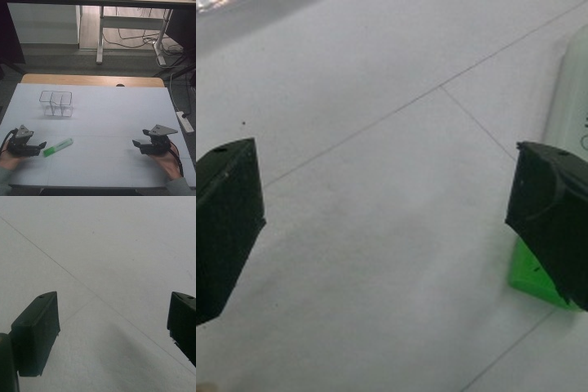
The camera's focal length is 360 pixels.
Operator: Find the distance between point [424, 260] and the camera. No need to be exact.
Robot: about 124 mm
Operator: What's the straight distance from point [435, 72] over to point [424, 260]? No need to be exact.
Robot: about 86 mm
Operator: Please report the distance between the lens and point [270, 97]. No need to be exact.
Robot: about 149 mm
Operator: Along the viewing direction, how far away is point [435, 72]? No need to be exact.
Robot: about 160 mm
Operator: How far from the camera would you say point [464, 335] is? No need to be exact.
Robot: about 114 mm
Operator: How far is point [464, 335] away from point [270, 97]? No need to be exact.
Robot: about 120 mm
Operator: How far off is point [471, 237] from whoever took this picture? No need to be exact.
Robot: about 128 mm
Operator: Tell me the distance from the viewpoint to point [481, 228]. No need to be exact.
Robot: about 130 mm
